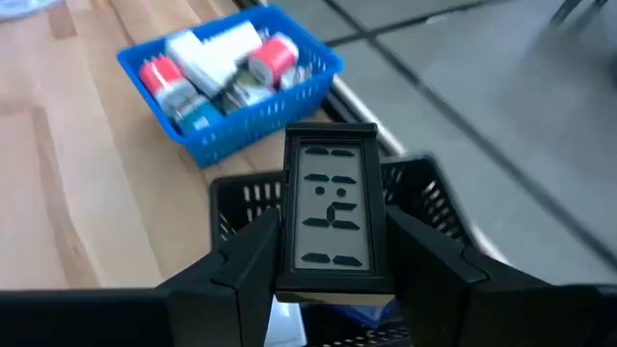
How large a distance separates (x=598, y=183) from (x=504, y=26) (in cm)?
122.5

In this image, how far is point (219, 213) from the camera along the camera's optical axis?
0.185 metres

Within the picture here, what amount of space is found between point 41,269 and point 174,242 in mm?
84

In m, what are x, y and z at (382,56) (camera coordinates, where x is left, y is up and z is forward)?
(-0.416, 0.642, 1.736)

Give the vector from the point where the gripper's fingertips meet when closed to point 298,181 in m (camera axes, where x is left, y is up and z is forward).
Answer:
(0.014, 0.015, 0.003)

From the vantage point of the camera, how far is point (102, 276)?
0.681 feet

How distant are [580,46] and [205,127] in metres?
2.649

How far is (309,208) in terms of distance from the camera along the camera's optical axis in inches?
4.17

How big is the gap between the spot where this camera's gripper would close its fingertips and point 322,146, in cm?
3.1

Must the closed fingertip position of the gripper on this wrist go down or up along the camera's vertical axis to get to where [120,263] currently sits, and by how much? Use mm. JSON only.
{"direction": "down", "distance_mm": 44}

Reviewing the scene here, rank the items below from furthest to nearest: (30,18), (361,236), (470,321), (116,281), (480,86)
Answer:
(480,86), (30,18), (116,281), (361,236), (470,321)

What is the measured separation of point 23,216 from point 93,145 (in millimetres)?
72

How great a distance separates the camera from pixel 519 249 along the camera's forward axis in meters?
1.160

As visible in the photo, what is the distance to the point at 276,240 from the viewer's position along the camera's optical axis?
0.310 feet

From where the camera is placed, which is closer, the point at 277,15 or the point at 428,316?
the point at 428,316

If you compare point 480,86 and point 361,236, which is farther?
point 480,86

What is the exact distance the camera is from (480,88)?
167.0cm

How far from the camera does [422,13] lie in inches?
81.11

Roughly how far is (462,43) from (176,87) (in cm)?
209.4

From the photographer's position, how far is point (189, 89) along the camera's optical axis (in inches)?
9.24

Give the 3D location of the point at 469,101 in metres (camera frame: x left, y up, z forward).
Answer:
(-0.827, 0.362, 1.597)

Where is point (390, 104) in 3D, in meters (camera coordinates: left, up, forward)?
(-0.405, 0.328, 1.520)

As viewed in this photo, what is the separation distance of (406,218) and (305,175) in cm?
3.8

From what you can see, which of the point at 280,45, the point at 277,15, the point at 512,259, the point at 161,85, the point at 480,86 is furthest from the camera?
the point at 480,86

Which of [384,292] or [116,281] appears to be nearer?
[384,292]

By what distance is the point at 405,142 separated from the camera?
54.87 inches

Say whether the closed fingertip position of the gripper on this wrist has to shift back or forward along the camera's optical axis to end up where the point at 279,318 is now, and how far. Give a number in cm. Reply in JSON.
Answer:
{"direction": "forward", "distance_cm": 6.3}
